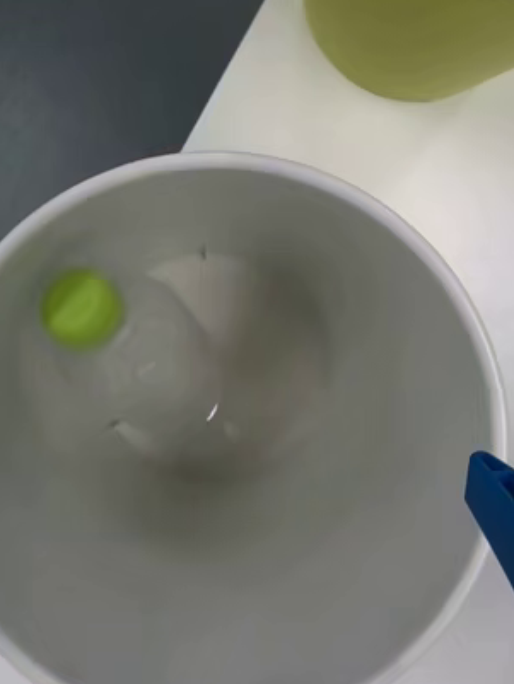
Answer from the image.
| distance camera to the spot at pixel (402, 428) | 32.4 centimetres. |
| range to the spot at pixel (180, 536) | 38.2 centimetres. |
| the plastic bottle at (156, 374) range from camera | 45.4 centimetres. |
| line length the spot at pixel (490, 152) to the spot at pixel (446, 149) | 3.1 centimetres. |
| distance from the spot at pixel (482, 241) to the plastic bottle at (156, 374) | 24.4 centimetres. |
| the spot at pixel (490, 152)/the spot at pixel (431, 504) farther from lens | The spot at pixel (490, 152). |
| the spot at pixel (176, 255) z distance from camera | 43.0 centimetres. |
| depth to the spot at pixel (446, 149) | 46.4 centimetres. |
